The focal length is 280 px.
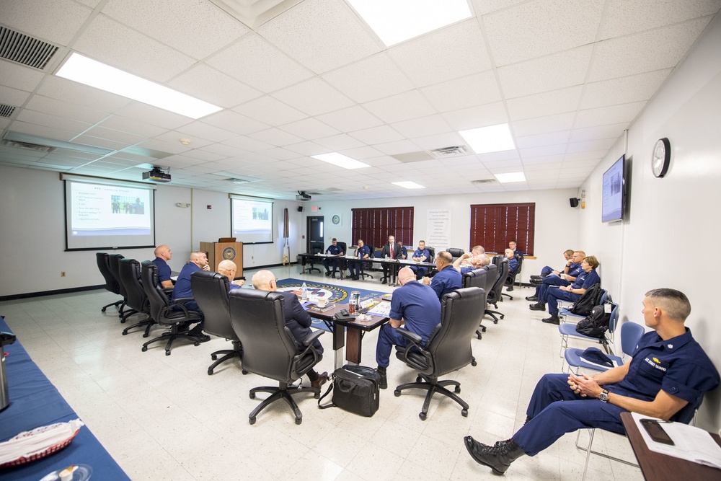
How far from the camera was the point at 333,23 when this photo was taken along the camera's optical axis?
1.65 m

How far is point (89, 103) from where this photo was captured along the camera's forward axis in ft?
9.16

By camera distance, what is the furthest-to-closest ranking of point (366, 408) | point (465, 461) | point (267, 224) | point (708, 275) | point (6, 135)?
point (267, 224) → point (6, 135) → point (366, 408) → point (465, 461) → point (708, 275)

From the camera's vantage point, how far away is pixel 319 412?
245 centimetres

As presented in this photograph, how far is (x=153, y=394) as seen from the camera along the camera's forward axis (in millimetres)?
2656

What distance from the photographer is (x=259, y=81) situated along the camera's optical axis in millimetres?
2326

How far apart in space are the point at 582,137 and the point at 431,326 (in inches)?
123

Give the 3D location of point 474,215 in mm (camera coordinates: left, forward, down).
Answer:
(-3628, 8898, -801)

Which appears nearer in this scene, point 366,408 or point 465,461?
point 465,461

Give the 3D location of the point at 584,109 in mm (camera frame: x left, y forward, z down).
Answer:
(-2178, 2727, -1270)

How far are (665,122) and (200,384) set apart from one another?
4.71 m

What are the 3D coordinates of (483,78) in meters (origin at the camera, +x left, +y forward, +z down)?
(-0.97, 2.21, -1.27)

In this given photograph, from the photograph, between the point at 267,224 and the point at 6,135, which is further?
the point at 267,224

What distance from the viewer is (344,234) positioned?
11570 mm

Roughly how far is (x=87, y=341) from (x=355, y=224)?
8.50m

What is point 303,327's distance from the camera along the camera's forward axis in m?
2.50

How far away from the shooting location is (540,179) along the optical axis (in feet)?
20.9

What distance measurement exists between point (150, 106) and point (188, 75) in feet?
3.14

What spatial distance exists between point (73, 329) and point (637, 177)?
751 cm

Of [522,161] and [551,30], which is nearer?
[551,30]

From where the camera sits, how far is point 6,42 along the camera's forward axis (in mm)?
1874

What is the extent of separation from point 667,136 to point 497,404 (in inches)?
102

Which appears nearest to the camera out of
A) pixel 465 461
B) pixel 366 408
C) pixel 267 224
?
pixel 465 461
